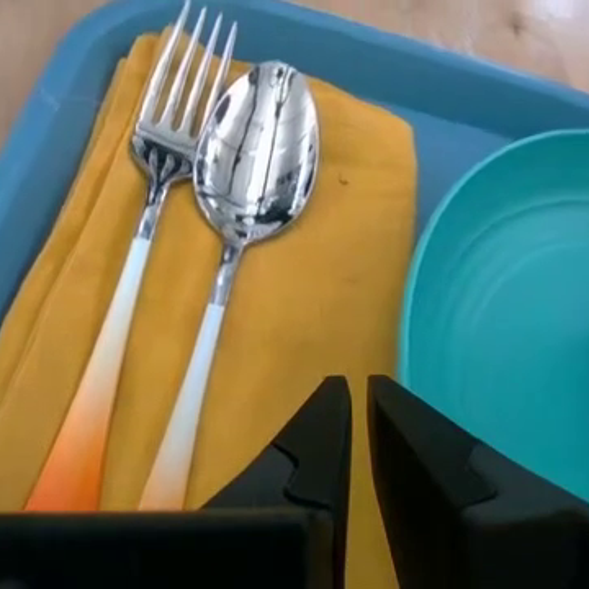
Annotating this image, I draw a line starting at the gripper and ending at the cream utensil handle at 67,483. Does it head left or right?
left
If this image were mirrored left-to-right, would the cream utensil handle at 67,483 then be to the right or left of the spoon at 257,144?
right
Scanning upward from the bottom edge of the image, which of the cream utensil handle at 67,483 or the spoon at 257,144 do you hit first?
the cream utensil handle
